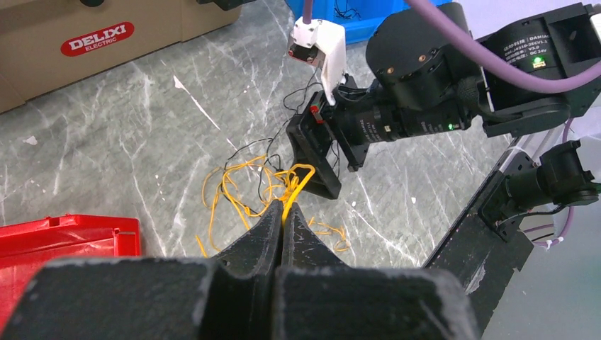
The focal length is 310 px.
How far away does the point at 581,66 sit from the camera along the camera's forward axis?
0.681 feet

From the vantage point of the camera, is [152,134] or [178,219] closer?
[178,219]

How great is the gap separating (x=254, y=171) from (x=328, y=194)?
12.1 centimetres

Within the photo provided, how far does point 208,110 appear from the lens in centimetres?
41.9

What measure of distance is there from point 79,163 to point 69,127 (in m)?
0.048

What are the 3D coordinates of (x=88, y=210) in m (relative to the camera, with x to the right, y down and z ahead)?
(-0.231, 0.042, 0.332)

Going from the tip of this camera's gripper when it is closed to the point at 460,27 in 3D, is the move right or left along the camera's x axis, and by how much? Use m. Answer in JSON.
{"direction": "right", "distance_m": 0.111}

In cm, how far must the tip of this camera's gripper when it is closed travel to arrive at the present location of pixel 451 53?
15.9

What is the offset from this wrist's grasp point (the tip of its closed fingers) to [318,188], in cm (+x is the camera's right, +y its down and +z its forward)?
(2.7, 0.1, 19.6)

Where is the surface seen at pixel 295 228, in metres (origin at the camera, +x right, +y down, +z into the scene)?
(-0.001, 0.019, 0.106)

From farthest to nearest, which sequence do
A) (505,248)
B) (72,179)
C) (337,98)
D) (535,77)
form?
(505,248), (72,179), (337,98), (535,77)

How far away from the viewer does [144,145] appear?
1.233ft

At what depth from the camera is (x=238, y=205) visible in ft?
1.270

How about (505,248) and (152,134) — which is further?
(505,248)

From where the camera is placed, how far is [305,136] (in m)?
0.282

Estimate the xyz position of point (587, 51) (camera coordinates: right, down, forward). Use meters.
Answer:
(0.199, -0.083, 0.210)

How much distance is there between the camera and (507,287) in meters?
0.473

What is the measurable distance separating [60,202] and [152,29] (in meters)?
0.228

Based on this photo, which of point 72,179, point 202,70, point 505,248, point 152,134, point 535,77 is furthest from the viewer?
point 505,248

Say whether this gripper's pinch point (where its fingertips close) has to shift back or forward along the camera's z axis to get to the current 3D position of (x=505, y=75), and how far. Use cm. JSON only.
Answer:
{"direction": "forward", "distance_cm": 5.1}

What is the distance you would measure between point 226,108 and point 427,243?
1.172 ft

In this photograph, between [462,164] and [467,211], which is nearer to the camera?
[467,211]

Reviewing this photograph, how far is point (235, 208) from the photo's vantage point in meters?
0.385

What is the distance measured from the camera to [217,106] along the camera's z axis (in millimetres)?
426

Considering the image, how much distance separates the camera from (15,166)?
0.324 metres

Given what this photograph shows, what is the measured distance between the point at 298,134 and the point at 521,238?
474mm

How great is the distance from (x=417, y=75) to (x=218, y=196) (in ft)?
0.886
